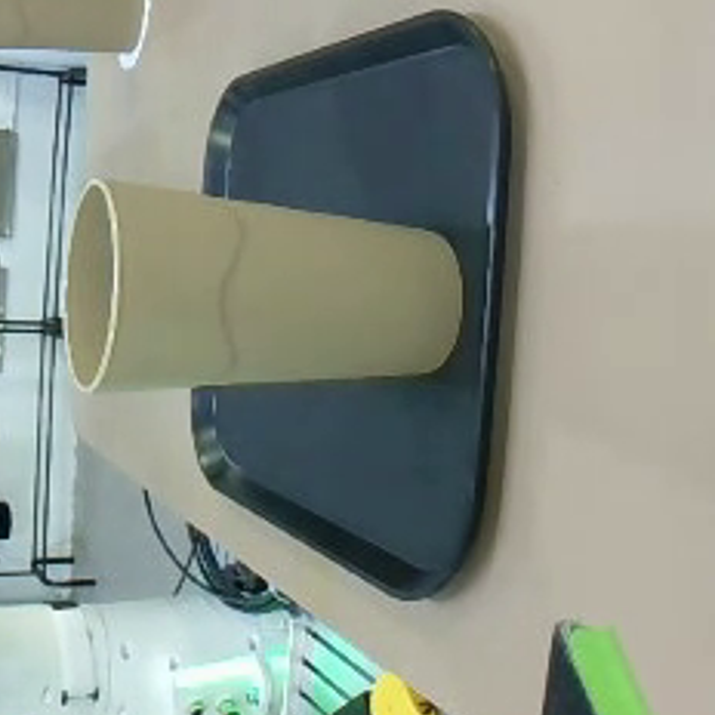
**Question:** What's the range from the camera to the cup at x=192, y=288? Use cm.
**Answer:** 42.2

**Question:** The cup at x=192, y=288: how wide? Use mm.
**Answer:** 70

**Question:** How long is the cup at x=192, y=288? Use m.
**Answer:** 0.170

